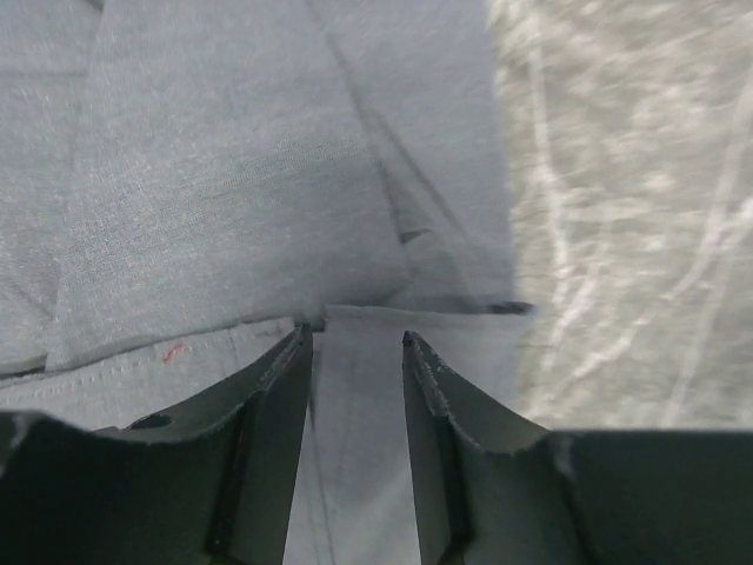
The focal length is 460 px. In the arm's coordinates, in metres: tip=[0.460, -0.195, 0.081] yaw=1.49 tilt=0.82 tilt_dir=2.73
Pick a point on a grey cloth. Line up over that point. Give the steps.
Grey cloth: at (45, 34)
Going straight down, the gripper lands at: (323, 312)
Gap right in the picture ≈ -0.099 m
Gap up in the picture ≈ 0.104 m
Picture right, in the arm's axes = (cos(yaw), sin(yaw)) = (cos(1.49), sin(1.49)) = (0.081, 0.997)
Picture up, in the arm's axes = (-sin(yaw), cos(yaw)) = (-0.997, 0.081)
Move = gap right × picture right + gap up × picture up = -0.099 × (0.081, 0.997) + 0.104 × (-0.997, 0.081) = (-0.112, -0.090) m
Target = tip + move = (0.460, -0.195) + (-0.112, -0.090) = (0.348, -0.285) m
Length of the move = √((-0.112)² + (-0.090)²) = 0.144 m
Already lined up (within 0.02 m)? 0.144 ≥ 0.02, so no
